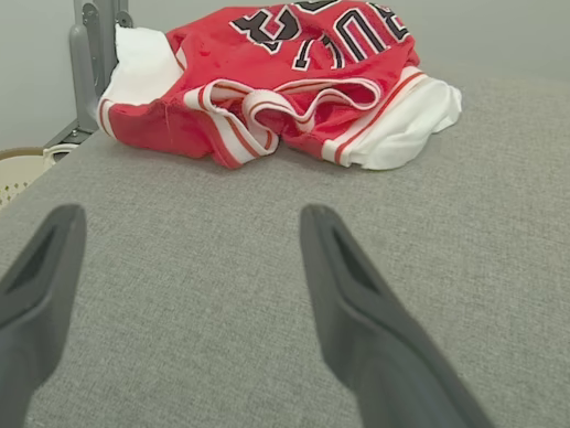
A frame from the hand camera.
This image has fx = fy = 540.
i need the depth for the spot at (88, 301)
25.2 cm
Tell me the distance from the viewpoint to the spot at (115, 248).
27.8 cm
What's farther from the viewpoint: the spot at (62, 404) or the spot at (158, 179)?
the spot at (158, 179)
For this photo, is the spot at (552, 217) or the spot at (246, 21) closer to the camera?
the spot at (552, 217)
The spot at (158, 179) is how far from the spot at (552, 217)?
22.8 cm
